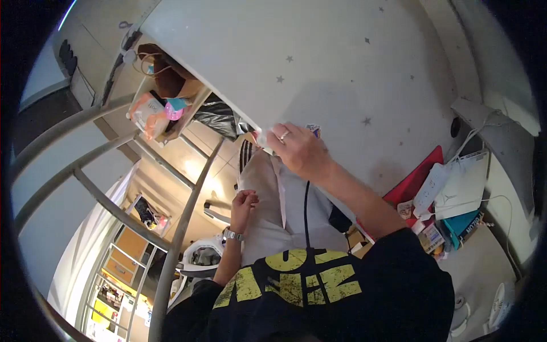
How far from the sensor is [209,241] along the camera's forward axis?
3.127 feet

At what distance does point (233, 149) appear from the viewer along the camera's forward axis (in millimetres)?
1126

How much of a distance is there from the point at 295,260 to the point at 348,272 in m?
0.102

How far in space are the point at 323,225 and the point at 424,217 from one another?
1.316ft

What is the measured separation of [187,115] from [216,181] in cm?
80.4

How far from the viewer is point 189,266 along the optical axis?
80.8 centimetres

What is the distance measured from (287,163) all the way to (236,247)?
0.981 ft

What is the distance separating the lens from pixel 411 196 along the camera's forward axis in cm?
47.6

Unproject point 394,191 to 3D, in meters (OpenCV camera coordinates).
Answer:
(0.357, 0.044, 0.461)

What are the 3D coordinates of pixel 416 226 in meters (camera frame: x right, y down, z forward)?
(0.550, 0.199, 0.526)

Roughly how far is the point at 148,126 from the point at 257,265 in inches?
18.70

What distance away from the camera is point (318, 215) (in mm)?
569

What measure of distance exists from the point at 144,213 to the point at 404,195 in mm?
1917

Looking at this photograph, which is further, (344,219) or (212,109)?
(212,109)

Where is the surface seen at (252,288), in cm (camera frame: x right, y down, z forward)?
(-3.9, 15.6, 21.0)

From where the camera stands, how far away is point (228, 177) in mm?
1245

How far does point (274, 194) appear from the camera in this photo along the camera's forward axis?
731mm

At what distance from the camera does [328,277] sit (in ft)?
0.780

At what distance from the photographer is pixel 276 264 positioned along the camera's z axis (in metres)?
0.294
